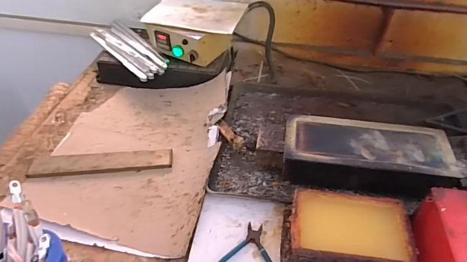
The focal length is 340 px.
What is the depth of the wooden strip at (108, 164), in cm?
75.8
